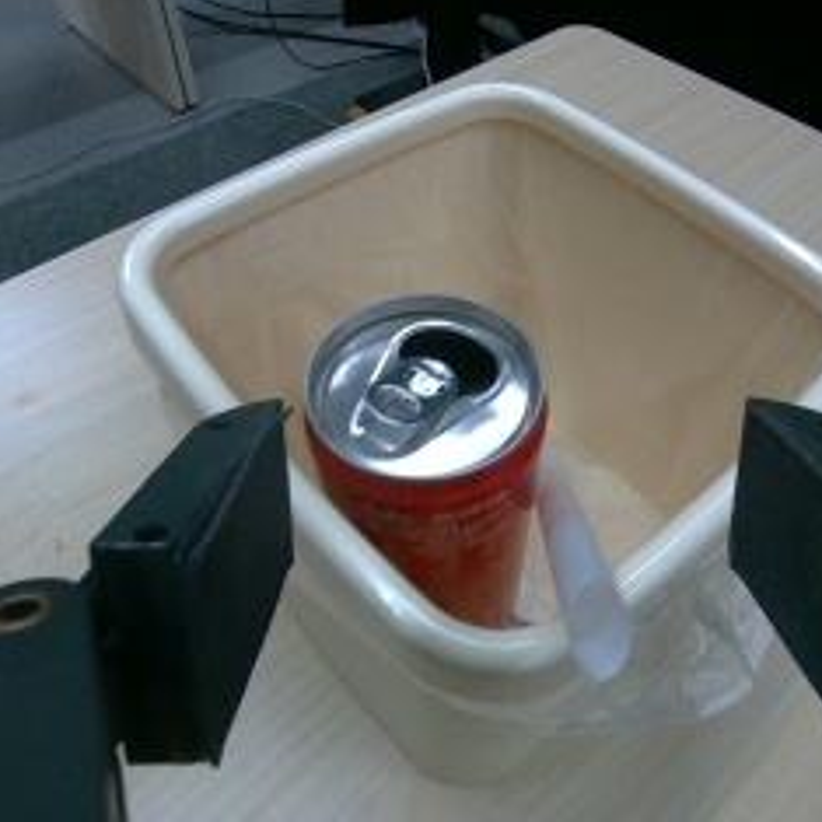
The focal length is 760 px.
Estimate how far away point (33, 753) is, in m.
0.05
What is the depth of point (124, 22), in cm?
157.3
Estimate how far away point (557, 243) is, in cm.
28.0
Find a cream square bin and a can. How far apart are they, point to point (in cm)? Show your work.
Cream square bin: at (480, 197), depth ≈ 28.0 cm
Can: at (424, 383), depth ≈ 17.3 cm
Gap in the image plane ≈ 7.3 cm
Depth gap = 28.0 - 17.3 = 10.7 cm
Distance = √(gap in the image plane² + depth gap²) = √(7.3² + 10.7²) = 13.0 cm
